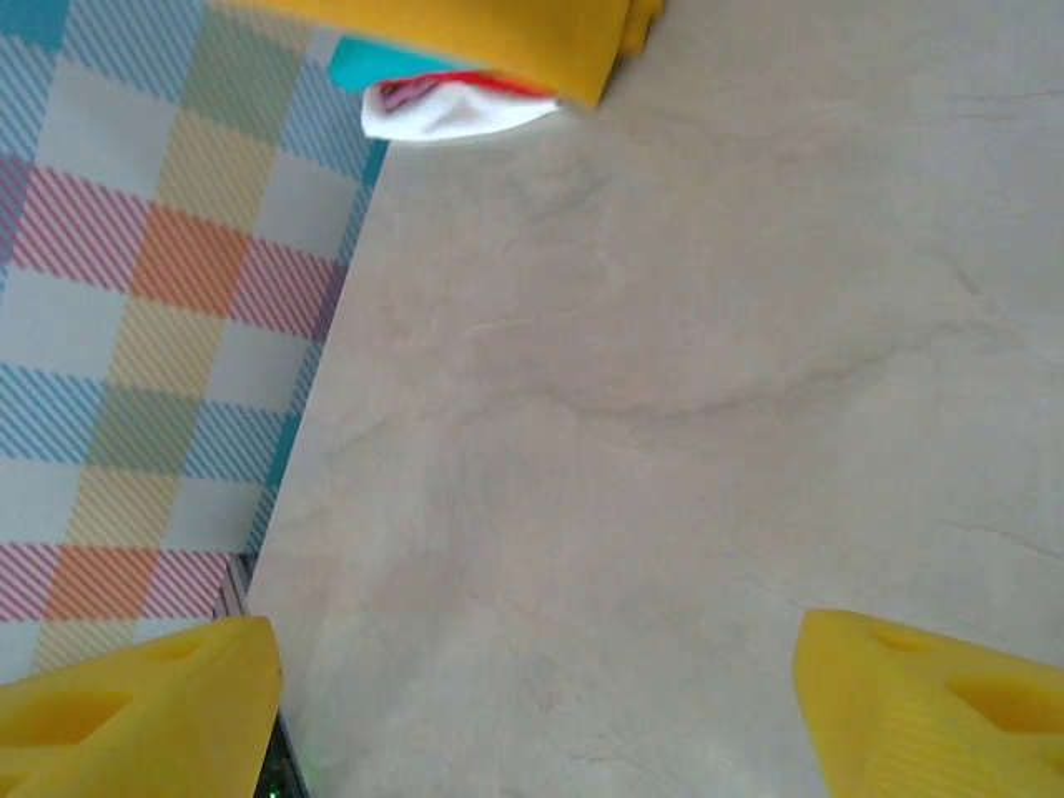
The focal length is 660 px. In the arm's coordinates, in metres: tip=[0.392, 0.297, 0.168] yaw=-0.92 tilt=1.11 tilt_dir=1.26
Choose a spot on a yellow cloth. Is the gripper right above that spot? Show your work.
Yellow cloth: pixel (559, 45)
Going straight down, the gripper lands at: (933, 644)
Offset right in the image ≈ -0.096 m
Offset up in the image ≈ 0.283 m
Image right, in the arm's axes = (cos(yaw), sin(yaw)) = (cos(-0.92), sin(-0.92)) = (0.606, -0.796)
Image up, in the arm's axes = (-sin(yaw), cos(yaw)) = (0.796, 0.606)
Move = offset right × image right + offset up × image up = -0.096 × (0.606, -0.796) + 0.283 × (0.796, 0.606) = (0.167, 0.248) m
Target = tip + move = (0.392, 0.297) + (0.167, 0.248) = (0.559, 0.545) m
Distance to move = √(0.167² + 0.248²) = 0.299 m
Lined up (within 0.02 m)? 0.299 ≥ 0.02, so no
